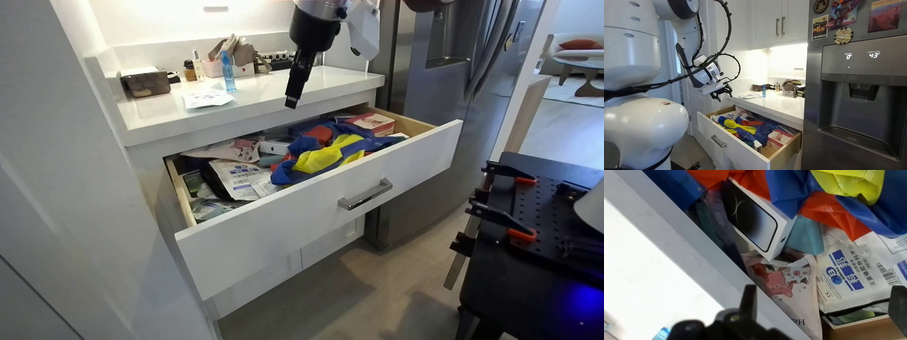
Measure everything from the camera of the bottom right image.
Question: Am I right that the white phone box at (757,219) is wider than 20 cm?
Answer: no

